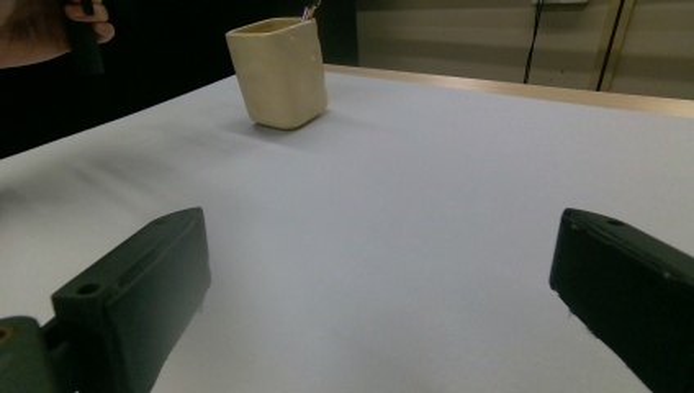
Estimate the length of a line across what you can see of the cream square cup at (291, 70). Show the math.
Actual size: about 10.0 cm
Edges: (240, 85), (323, 62)
Apparent size = sqrt((323 - 240)^2 + (85 - 62)^2) = 86 px
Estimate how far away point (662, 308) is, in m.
0.06
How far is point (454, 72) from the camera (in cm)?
152.4
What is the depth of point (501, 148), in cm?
32.6
